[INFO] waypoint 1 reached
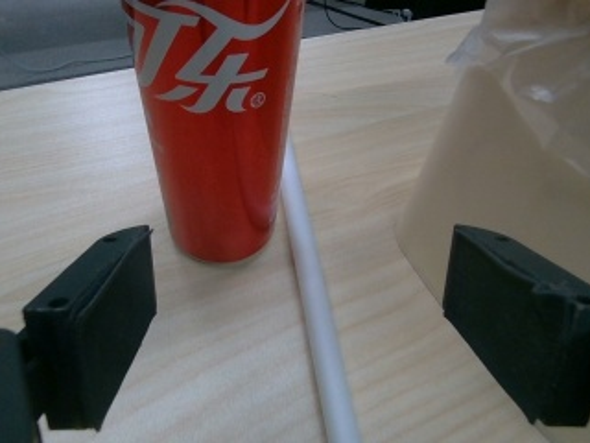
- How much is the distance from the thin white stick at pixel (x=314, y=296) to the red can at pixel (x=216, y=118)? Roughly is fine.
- It comes to 99 millimetres.
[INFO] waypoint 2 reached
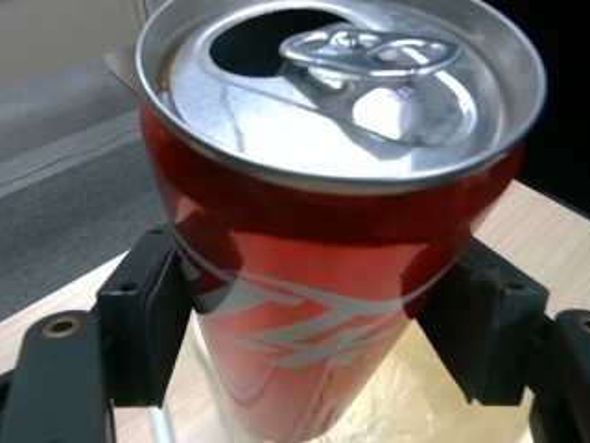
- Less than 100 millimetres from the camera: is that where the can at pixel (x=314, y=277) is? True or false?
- True.
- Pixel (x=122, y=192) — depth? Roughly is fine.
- Around 1389 millimetres.
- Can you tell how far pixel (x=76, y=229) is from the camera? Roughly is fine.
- 1273 millimetres.
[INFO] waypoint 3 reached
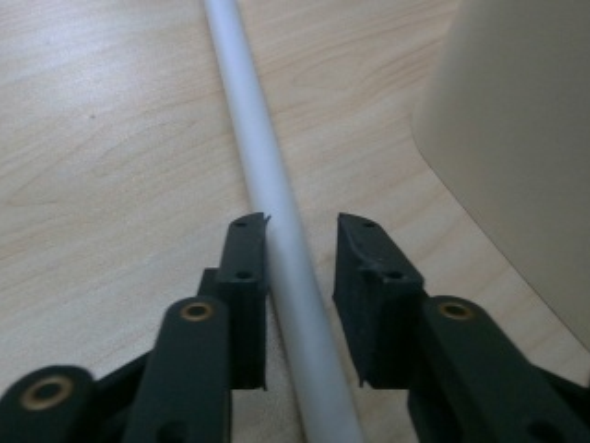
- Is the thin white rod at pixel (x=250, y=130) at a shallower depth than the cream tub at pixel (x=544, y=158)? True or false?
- False.
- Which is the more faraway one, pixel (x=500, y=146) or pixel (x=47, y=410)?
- It's pixel (x=500, y=146).
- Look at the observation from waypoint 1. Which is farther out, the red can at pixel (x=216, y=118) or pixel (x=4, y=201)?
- pixel (x=4, y=201)
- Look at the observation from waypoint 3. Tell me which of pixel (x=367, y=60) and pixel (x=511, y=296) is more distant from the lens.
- Pixel (x=367, y=60) sits farther back.
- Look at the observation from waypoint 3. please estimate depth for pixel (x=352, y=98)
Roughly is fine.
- About 145 millimetres.
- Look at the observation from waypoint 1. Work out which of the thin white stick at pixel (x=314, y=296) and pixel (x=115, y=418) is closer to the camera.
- Pixel (x=115, y=418) is nearer the lens.
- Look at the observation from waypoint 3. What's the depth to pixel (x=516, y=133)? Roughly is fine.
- The camera is 99 millimetres from pixel (x=516, y=133).
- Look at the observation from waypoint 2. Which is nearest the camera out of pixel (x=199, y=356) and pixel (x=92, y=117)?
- Pixel (x=199, y=356), by the look of it.
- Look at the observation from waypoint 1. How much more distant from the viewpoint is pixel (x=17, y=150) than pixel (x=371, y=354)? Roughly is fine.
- Pixel (x=17, y=150) sits 50 millimetres further back.
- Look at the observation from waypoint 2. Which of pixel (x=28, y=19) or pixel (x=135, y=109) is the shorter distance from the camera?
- That would be pixel (x=28, y=19).
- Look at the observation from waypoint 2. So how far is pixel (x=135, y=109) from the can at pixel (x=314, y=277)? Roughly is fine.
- Best guess: 1892 millimetres.
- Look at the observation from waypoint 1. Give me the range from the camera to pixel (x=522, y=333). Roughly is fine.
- About 76 millimetres from the camera.
